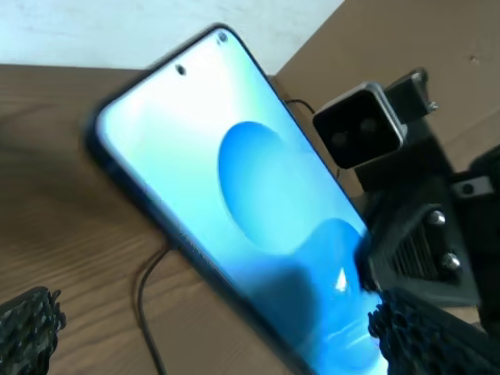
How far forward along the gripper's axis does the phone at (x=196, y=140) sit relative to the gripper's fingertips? 2.1 cm
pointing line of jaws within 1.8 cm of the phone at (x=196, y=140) no
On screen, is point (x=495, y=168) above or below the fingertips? above
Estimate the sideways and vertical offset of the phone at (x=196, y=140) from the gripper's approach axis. left 0.4 cm, up 4.2 cm
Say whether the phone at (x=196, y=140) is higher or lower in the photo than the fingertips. higher
